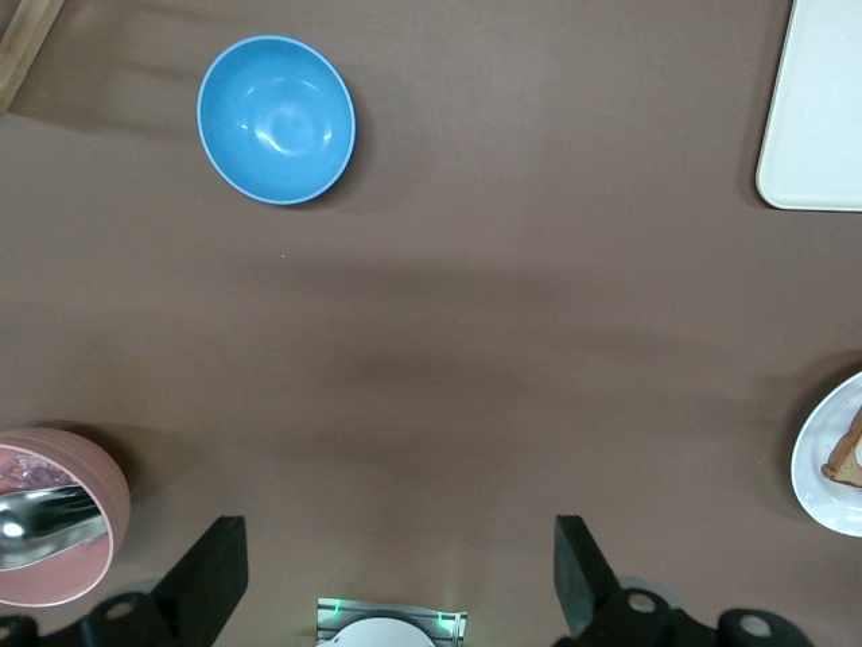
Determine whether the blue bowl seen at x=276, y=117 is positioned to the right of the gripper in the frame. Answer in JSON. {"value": false}
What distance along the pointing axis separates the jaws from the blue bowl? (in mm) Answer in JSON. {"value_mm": 333}
